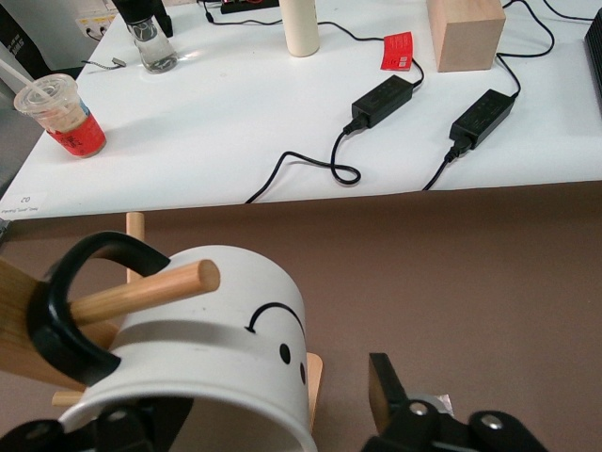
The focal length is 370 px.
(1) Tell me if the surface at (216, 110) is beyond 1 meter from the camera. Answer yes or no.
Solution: No
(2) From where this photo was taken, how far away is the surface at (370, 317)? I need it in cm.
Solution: 42.7 centimeters
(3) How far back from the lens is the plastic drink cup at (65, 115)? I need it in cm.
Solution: 60.2 centimeters
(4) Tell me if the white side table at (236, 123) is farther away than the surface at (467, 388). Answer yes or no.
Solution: Yes
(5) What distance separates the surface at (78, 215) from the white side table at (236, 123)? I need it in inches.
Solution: 12.0 inches
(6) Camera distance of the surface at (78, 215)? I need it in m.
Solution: 0.587 meters
